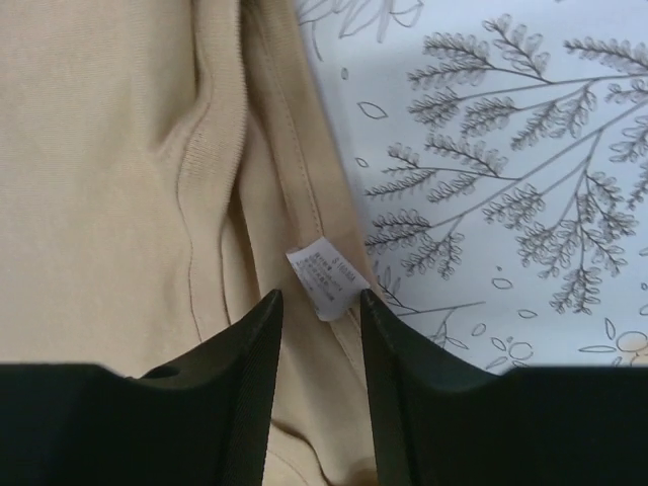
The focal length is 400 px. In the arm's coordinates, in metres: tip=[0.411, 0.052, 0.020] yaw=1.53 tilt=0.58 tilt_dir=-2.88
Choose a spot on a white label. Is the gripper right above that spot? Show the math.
White label: pixel (331, 282)
Going straight down, the gripper lands at: (321, 297)
Offset right in the picture ~ 0.004 m
Offset up in the picture ~ 0.006 m
Picture right, in the arm's axes = (cos(yaw), sin(yaw)) = (cos(1.53), sin(1.53)) = (0.041, 0.999)
Picture up, in the arm's axes = (-sin(yaw), cos(yaw)) = (-0.999, 0.041)
Move = offset right * picture right + offset up * picture up = 0.004 * (0.041, 0.999) + 0.006 * (-0.999, 0.041) = (-0.006, 0.004) m
Target = tip + move = (0.411, 0.052) + (-0.006, 0.004) = (0.405, 0.056) m
Distance to move = sqrt((-0.006)**2 + 0.004**2) = 0.007 m
Lined up (within 0.02 m)? 0.007 < 0.02, so yes
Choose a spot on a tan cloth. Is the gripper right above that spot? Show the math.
Tan cloth: pixel (169, 162)
Going straight down, the gripper lands at: (321, 297)
Offset right in the picture ~ -0.046 m
Offset up in the picture ~ 0.051 m
Picture right, in the arm's axes = (cos(yaw), sin(yaw)) = (cos(1.53), sin(1.53)) = (0.041, 0.999)
Picture up, in the arm's axes = (-sin(yaw), cos(yaw)) = (-0.999, 0.041)
Move = offset right * picture right + offset up * picture up = -0.046 * (0.041, 0.999) + 0.051 * (-0.999, 0.041) = (-0.053, -0.044) m
Target = tip + move = (0.411, 0.052) + (-0.053, -0.044) = (0.358, 0.008) m
Distance to move = sqrt((-0.053)**2 + (-0.044)**2) = 0.069 m
Lined up (within 0.02 m)? 0.069 >= 0.02, so no
